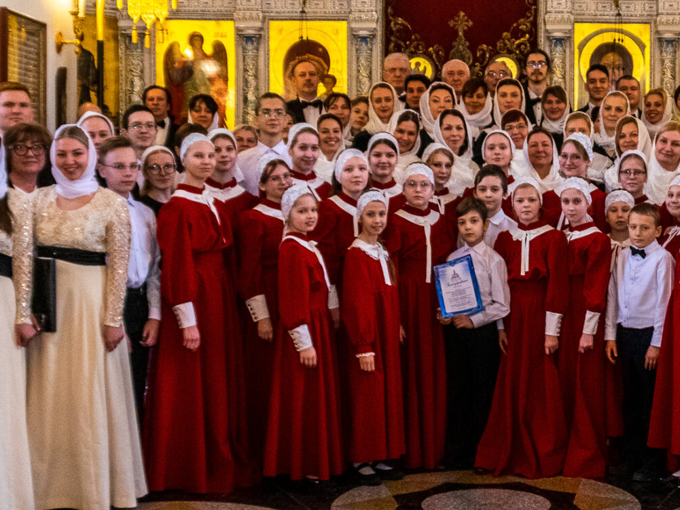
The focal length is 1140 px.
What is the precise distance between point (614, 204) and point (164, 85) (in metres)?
10.2

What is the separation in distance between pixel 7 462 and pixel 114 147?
1626 mm

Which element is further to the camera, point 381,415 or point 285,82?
point 285,82

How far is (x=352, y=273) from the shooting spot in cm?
625

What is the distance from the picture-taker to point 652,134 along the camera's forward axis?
901cm

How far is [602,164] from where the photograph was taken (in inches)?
301

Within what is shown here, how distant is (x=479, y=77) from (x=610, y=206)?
4301mm

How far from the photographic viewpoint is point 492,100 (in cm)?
961

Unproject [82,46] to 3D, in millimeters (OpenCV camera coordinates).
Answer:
(-3005, -2483, 13973)

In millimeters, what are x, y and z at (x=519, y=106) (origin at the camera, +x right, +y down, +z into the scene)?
(1357, -1128, 8523)

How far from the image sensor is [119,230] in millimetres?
5755

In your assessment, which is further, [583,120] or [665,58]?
[665,58]

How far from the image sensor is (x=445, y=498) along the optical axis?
19.7 ft

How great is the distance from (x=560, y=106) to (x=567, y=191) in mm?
2412

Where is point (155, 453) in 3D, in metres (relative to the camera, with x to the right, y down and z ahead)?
(-0.94, 1.03, 6.25)

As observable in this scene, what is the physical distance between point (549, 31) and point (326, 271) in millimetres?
9474

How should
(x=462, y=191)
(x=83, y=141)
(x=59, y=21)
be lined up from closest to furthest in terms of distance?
(x=83, y=141), (x=462, y=191), (x=59, y=21)

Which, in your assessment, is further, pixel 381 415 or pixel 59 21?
pixel 59 21

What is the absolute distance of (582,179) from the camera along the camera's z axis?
6.35 meters

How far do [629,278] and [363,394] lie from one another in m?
1.58

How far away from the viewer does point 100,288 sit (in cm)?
581

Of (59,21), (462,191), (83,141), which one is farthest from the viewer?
(59,21)

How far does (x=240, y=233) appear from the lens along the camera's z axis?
6443 mm
